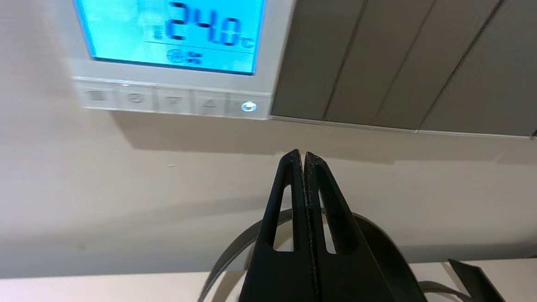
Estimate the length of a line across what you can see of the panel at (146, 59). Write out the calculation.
Actual size ≈ 8.4 cm
Endpoints: (67, 59), (281, 59)
Apparent size = 281 − 67 = 214 px
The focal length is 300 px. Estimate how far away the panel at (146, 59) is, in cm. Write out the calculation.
Distance from the camera = focal length × actual size / apparent size = 300 × 8.4 / 214 = 11.8 cm
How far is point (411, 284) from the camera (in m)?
0.239
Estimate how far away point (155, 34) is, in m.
0.114
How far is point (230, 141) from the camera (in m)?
0.184
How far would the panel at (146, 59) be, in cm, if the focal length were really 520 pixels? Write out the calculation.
Distance from the camera = focal length × actual size / apparent size = 520 × 8.4 / 214 = 20.4 cm
